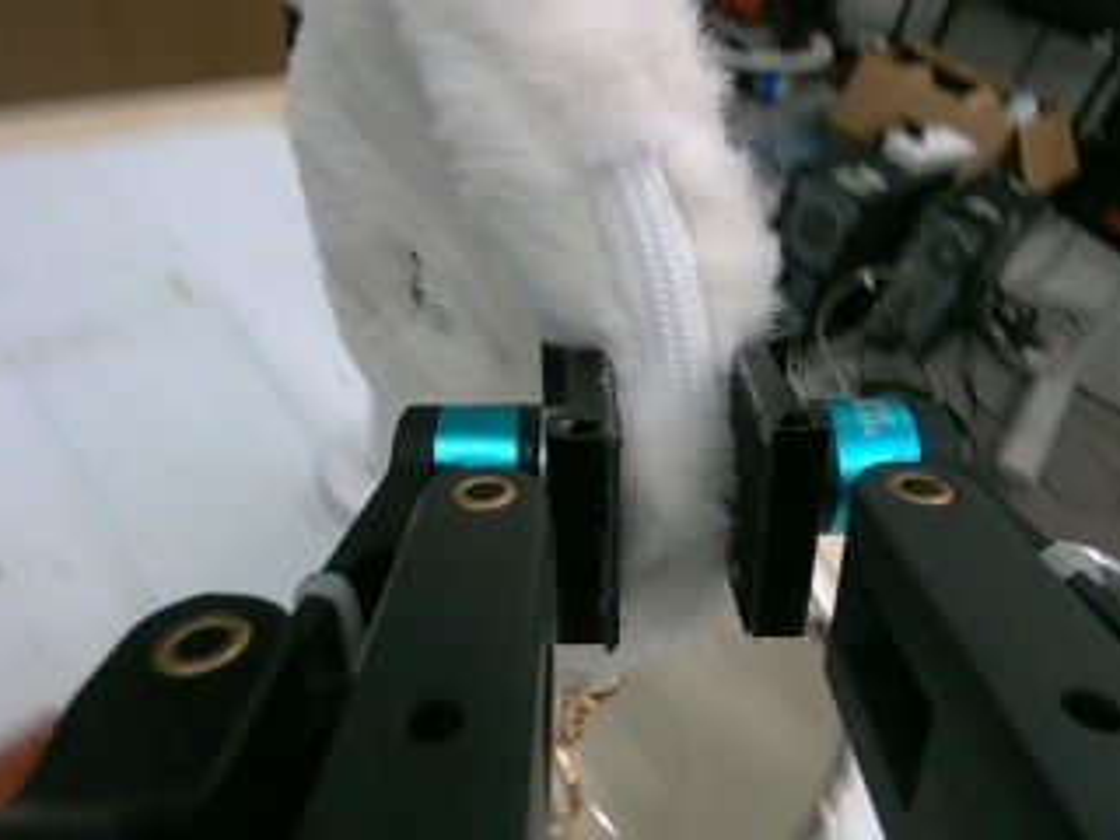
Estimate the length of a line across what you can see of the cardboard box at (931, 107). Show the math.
Actual size ≈ 71.3 cm
Opposite edges: (851, 80), (1076, 158)
Size in the image = √((1076 - 851)² + (158 - 80)²) = 238 px
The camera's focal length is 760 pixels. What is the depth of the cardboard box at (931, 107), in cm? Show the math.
Distance from the camera = focal length · actual size / size in the image = 760 · 71.3 / 238 = 227.7 cm
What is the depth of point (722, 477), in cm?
10.4
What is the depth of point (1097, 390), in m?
1.724
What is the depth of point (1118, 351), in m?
1.865
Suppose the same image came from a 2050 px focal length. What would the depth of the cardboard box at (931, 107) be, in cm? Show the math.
Distance from the camera = focal length · actual size / size in the image = 2050 · 71.3 / 238 = 614.1 cm
